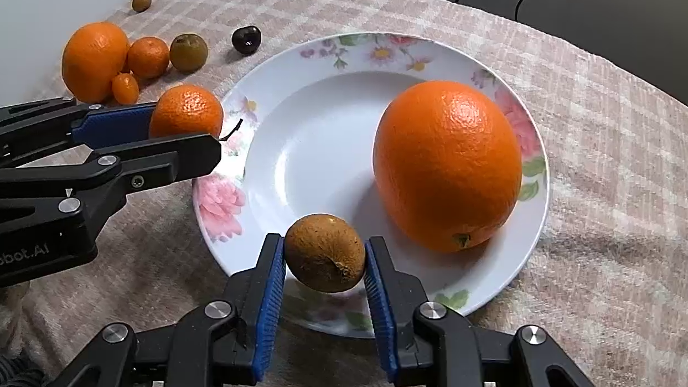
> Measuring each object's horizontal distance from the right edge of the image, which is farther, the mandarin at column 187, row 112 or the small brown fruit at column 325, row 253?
the mandarin
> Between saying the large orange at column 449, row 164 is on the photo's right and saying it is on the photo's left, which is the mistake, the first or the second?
the second
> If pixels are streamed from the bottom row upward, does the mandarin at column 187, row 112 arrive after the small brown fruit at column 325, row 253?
yes
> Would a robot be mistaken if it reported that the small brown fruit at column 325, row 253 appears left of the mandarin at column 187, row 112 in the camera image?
yes
